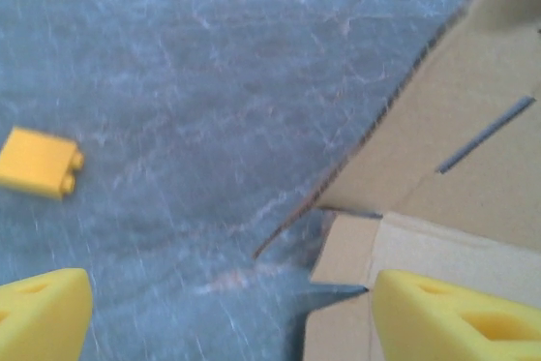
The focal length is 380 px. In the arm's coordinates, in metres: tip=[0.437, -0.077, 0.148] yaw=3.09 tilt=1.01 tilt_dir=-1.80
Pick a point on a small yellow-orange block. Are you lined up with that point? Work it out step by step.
Small yellow-orange block: pixel (36, 163)
Where the gripper would land, going straight down: (169, 331)
Gap right in the image ≈ -0.084 m
Gap up in the image ≈ 0.084 m
Image right, in the arm's axes = (cos(yaw), sin(yaw)) = (cos(3.09), sin(3.09)) = (-0.999, 0.052)
Image up, in the arm's axes = (-sin(yaw), cos(yaw)) = (-0.052, -0.999)
Move = gap right * image right + gap up * image up = -0.084 * (-0.999, 0.052) + 0.084 * (-0.052, -0.999) = (0.080, -0.088) m
New position = tip + move = (0.437, -0.077) + (0.080, -0.088) = (0.517, -0.165) m
Length of the move = sqrt(0.080^2 + (-0.088)^2) = 0.119 m
Lined up (within 0.02 m)? 0.119 >= 0.02, so no
